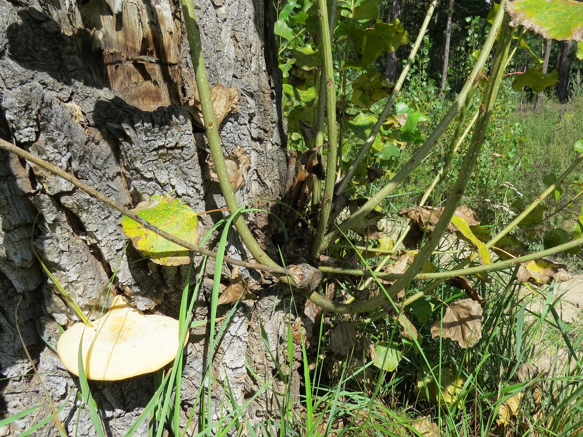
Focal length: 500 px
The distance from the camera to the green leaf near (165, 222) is 45.2 centimeters.
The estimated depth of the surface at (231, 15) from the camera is 50.2 centimeters.
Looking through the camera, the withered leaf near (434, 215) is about 55.4 centimeters away.
